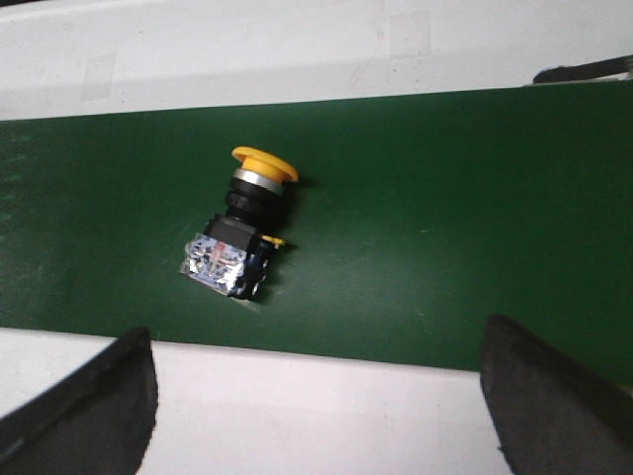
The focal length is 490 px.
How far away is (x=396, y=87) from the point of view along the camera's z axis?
1.208 ft

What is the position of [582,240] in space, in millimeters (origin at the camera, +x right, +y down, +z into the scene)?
(132, 7, 241)

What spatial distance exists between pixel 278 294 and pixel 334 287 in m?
0.03

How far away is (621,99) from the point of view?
0.26 metres

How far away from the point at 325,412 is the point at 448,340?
0.11 m

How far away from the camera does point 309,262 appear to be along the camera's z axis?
276 millimetres

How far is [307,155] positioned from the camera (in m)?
0.30

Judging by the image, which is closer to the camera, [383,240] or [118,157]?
[383,240]

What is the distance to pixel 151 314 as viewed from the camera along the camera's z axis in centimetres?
29.2

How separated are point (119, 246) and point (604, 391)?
0.29m

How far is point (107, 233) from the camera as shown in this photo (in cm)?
31.7

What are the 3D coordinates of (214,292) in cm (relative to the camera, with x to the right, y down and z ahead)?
(-5.8, 3.9, 28.6)

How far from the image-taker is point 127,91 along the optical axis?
1.438 ft

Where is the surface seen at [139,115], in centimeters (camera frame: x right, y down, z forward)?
(-12.0, -7.6, 33.8)

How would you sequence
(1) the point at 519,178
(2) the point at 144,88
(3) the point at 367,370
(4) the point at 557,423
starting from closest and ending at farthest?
(4) the point at 557,423 → (1) the point at 519,178 → (3) the point at 367,370 → (2) the point at 144,88

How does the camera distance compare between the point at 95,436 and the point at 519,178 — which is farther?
the point at 519,178

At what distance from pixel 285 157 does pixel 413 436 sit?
0.19 m

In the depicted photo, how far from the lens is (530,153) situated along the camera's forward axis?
0.26m

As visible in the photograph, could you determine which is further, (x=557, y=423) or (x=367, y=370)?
(x=367, y=370)

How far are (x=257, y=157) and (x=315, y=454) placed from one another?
0.626ft

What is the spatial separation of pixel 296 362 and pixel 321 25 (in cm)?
27.0

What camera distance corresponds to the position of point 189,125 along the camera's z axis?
325 mm

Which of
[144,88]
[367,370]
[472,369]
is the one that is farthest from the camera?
[144,88]
